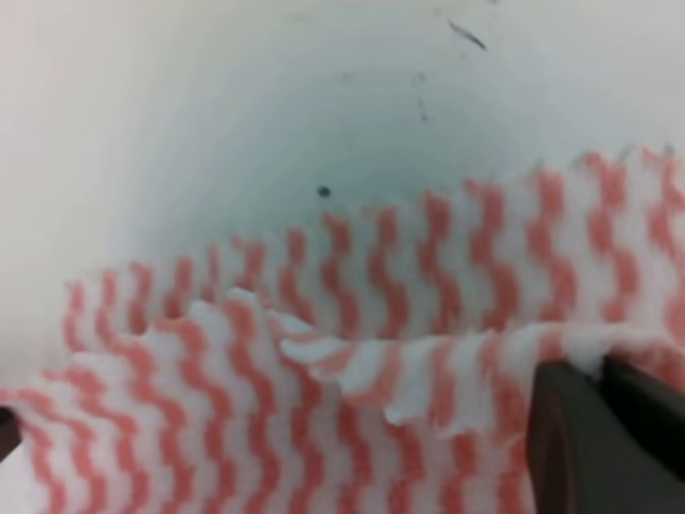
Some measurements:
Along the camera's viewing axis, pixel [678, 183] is 14.7 centimetres out.
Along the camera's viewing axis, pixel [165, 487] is 17.8 centimetres out.
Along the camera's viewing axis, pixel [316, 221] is 18.7 centimetres out.
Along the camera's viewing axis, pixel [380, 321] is 16.5 centimetres out.
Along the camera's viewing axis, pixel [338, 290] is 17.1 centimetres out.
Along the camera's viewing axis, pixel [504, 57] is 18.2 centimetres out.
